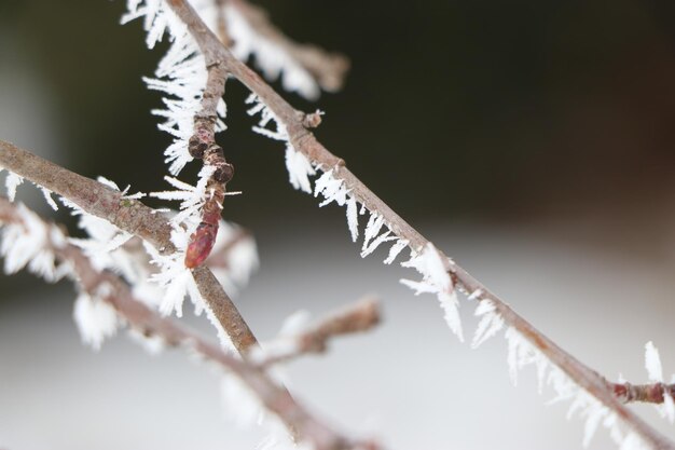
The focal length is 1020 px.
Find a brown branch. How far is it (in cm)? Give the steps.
Position in the image: (211, 161)
Edges: (198, 264), (216, 62)
Span in pixels = √((216 - 198)² + (264 - 62)²) = 203 px
Physical span ≈ 3.4 cm
Distance = focal length · physical span / span in pixels = 1020 · 3.4 / 203 = 17.1 cm
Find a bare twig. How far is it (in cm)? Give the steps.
Position in the image: (319, 333)
Edges: (255, 362), (379, 308)
Span in pixels = √((379 - 255)² + (362 - 308)²) = 135 px
Physical span ≈ 1.7 cm
Distance = focal length · physical span / span in pixels = 1020 · 1.7 / 135 = 12.8 cm
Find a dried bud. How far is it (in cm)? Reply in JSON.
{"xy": [201, 244], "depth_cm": 16.2}
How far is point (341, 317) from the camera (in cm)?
12.9
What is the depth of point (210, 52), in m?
0.201
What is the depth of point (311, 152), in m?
0.193
